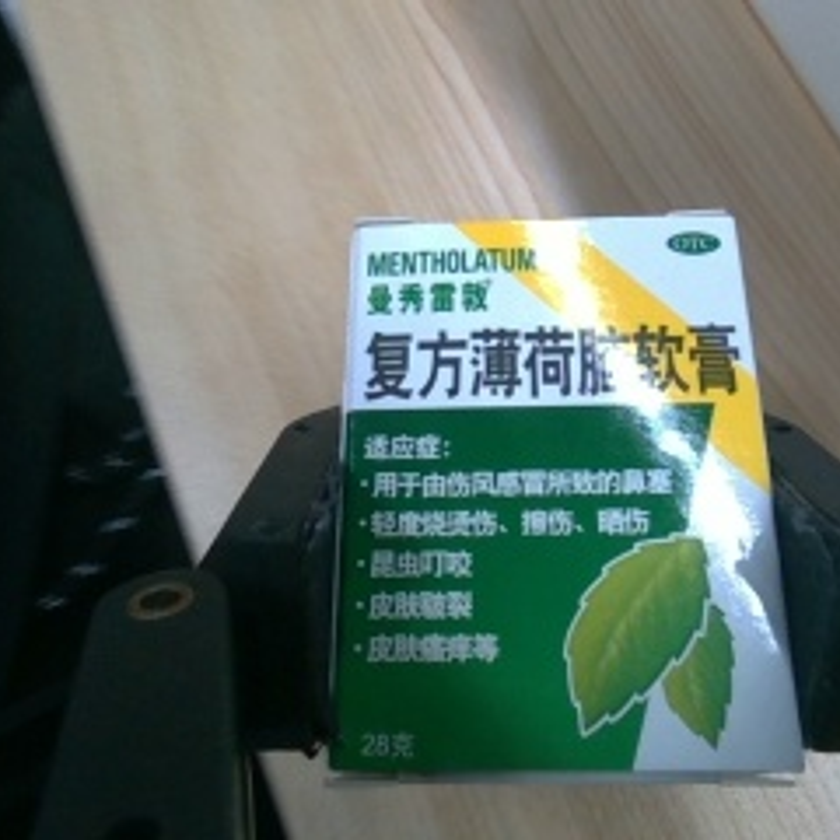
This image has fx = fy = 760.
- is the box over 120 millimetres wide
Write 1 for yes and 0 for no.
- 0
